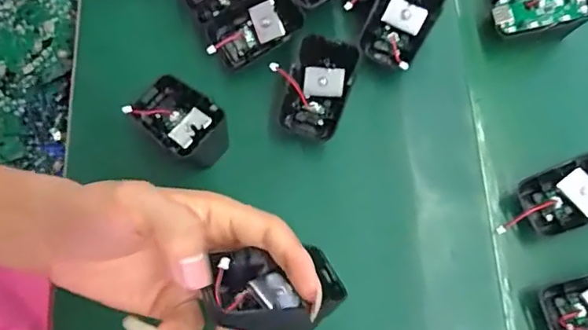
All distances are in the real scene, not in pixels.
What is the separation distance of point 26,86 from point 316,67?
590mm

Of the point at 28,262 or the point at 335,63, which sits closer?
the point at 28,262

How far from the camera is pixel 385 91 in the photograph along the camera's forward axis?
371 mm

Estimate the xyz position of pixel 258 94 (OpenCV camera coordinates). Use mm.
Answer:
(-26, -52, 378)

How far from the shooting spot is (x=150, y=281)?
28.1 cm

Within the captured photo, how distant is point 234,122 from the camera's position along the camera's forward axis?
39.8 cm

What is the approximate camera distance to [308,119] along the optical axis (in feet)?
1.218

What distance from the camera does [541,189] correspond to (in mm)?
355

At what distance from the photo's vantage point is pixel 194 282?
9.11 inches

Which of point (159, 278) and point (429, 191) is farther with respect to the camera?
point (429, 191)

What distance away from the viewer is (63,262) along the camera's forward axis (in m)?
0.274

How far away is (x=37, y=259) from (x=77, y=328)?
0.272 feet

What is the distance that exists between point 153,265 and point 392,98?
201 millimetres

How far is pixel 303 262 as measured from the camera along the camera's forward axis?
0.243m

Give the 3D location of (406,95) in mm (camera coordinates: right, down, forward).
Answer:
(81, -50, 368)

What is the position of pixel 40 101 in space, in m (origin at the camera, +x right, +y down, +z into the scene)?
(-0.378, -0.094, 0.766)

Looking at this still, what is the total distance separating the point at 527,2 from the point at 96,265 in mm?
349

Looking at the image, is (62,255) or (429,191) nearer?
(62,255)

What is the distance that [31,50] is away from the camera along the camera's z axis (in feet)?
2.574

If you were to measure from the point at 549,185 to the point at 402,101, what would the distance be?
0.116 m

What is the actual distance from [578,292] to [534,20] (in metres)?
0.196
